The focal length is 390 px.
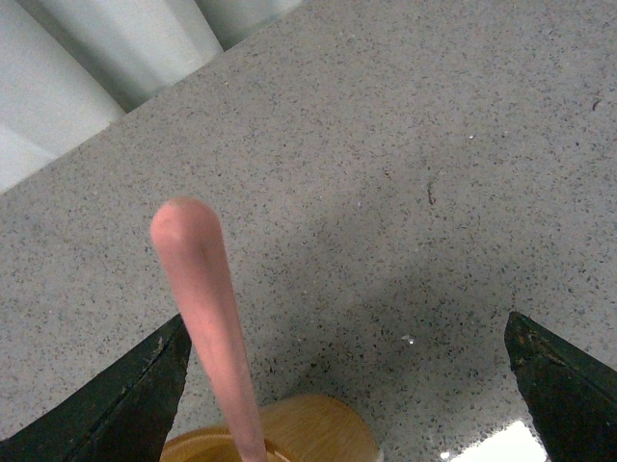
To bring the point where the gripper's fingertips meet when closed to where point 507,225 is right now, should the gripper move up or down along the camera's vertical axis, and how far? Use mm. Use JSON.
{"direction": "up", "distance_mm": 29}

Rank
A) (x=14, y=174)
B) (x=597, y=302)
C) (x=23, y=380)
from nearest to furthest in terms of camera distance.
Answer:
(x=597, y=302) < (x=23, y=380) < (x=14, y=174)

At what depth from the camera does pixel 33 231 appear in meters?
0.321

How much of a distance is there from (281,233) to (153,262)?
100 mm

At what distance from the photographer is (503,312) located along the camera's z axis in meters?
0.229

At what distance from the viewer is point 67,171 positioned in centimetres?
33.4

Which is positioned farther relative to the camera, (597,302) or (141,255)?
(141,255)

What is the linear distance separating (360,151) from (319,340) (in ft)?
0.453

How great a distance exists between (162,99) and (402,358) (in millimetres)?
291

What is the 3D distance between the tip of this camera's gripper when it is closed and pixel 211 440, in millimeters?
58

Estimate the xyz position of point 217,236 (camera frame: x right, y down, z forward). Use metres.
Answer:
(-0.014, 0.000, 0.060)

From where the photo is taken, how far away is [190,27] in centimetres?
31.8

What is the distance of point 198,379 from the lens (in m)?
0.253

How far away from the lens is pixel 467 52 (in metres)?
0.291

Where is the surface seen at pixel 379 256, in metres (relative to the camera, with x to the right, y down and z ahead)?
(0.047, 0.014, 0.255)

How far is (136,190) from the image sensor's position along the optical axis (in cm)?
31.3

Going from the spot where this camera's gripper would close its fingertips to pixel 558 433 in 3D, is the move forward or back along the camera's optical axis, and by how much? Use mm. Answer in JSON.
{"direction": "back", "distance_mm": 18}

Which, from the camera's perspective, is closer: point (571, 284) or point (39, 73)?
point (571, 284)

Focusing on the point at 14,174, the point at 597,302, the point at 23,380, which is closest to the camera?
the point at 597,302

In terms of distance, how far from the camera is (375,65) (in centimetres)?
30.5

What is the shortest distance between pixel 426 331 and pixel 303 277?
0.086 meters

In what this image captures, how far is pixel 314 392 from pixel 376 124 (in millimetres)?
193

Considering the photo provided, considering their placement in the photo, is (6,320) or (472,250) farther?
(6,320)

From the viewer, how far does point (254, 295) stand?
0.865ft

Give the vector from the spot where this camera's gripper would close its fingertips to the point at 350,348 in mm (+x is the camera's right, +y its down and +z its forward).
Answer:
(18, 48, 139)

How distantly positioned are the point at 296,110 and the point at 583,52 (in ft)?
0.692

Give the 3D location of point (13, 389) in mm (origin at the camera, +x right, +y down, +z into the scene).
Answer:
(-217, 113, 278)
